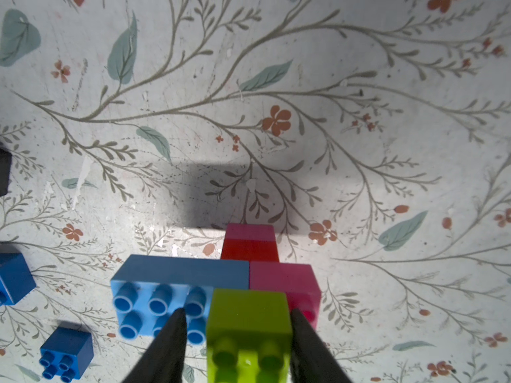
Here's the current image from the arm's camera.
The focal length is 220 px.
Prompt: how much left or right till im lined up with the pink brick seen at (284,281)
Response: I'd say 0.021 m to the right.

Prompt: camera to the pink brick seen at (284,281) distance pls
Response: Approximately 0.105 m.

Prompt: For a student exercise: find the displacement, in the gripper frame, from the fingertips to the red brick seen at (249,250).
Response: Should be 0.004 m to the right, 0.004 m up and 0.038 m forward.

Prompt: how much sideways and how much vertical for the gripper to target the light blue brick seen at (155,305)
Response: Jog 0.039 m to the left and 0.000 m up.

Prompt: Which way should you move, and how far in each direction, so you point directly at the lime green brick seen at (249,319)?
Response: Just 0.003 m to the right and 0.012 m up.

